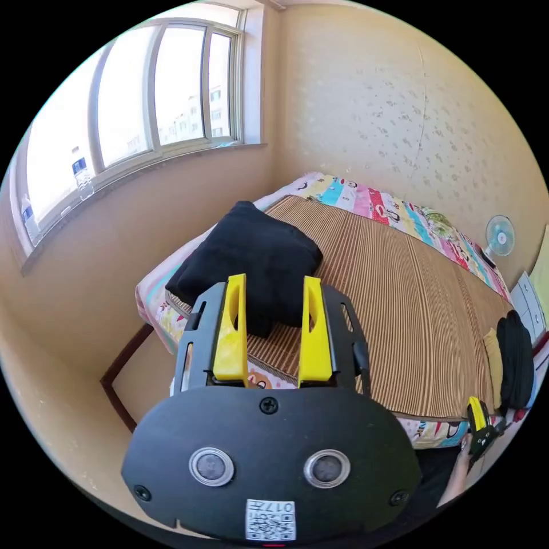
The additional distance from the camera to the point at <193, 171>, beyond the point at <289, 374>, is 0.540 m.
The offset in depth of the point at <409, 342> relative to the point at <249, 405> is 0.325 m.
The distance of the point at <409, 342> from the point at <278, 163> is about 2.054 m.
The z-distance from the camera to the point at <278, 163> is 1.628 m.
The Euclidean distance from the point at <193, 171> to the point at <325, 190> measures 1.009 m.
Along the camera's viewing axis, the point at <190, 189> is 0.930 m out.
